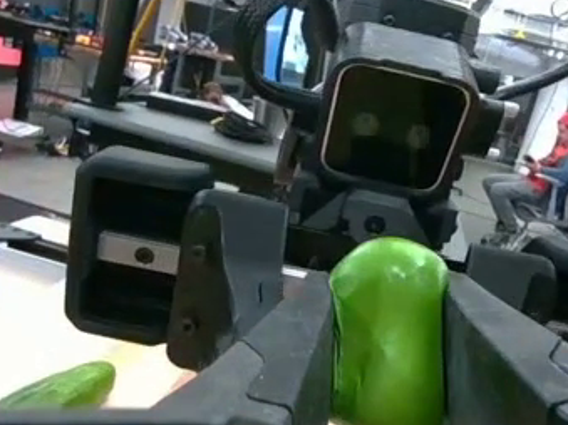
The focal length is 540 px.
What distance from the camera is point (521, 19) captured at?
15.244 ft

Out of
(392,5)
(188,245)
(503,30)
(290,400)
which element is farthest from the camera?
(503,30)

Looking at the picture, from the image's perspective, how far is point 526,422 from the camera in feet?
0.20

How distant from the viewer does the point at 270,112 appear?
1166 mm

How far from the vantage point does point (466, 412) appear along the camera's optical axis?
8.3 centimetres

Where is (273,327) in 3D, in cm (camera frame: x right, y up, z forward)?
(-0.1, -1.7, 8.1)

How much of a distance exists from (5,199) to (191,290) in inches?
135.40

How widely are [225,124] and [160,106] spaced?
186mm

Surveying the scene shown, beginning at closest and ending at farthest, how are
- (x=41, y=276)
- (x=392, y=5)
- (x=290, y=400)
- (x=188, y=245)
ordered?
(x=290, y=400) → (x=188, y=245) → (x=392, y=5) → (x=41, y=276)

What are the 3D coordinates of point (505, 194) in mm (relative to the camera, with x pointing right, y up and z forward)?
(1867, 147, 4423)

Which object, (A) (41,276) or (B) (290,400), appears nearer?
(B) (290,400)

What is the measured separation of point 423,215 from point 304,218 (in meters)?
0.04

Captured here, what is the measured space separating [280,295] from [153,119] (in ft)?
3.24

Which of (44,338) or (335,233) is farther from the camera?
(44,338)

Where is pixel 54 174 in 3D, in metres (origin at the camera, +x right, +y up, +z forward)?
(-1.569, 0.261, 3.884)

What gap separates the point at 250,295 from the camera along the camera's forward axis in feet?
0.45

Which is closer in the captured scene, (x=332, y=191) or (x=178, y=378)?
(x=332, y=191)

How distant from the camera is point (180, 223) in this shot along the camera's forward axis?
17.6 centimetres

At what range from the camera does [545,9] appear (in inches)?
180.43

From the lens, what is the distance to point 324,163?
0.641ft

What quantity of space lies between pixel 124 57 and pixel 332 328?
3.501 feet

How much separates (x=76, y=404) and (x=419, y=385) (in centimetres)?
41.2

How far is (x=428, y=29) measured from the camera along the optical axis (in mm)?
220
